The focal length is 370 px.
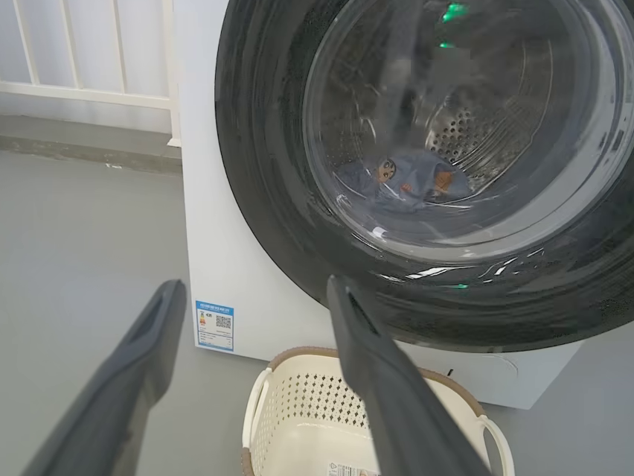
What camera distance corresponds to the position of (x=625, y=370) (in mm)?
738

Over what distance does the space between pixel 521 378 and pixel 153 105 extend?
1.121 metres

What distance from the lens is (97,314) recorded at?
664 millimetres

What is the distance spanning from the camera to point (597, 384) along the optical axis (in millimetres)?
698

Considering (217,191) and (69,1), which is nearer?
(217,191)

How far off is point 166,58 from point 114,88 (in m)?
0.201

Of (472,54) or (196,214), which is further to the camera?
(196,214)

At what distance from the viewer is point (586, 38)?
34.7 centimetres

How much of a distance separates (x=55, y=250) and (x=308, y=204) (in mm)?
696

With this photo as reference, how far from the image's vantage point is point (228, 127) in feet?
1.278

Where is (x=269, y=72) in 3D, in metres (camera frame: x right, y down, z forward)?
(-0.049, -0.170, 0.366)

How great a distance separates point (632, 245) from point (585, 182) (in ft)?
0.267

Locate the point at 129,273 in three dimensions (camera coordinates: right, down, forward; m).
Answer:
(-0.418, 0.080, 0.771)

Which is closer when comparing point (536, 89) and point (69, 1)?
point (536, 89)

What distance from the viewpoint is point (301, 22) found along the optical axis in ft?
1.116

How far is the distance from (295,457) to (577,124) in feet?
1.761

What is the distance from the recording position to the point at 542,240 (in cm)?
43.3

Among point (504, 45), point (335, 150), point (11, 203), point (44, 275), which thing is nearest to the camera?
point (504, 45)

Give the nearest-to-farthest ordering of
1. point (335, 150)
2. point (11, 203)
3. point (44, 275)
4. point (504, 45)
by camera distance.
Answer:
point (504, 45), point (335, 150), point (44, 275), point (11, 203)

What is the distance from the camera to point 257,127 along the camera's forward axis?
0.396m

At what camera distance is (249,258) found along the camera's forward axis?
51.1 centimetres

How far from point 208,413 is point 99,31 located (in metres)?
1.081

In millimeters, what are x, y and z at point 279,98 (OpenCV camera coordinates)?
(-41, -150, 386)
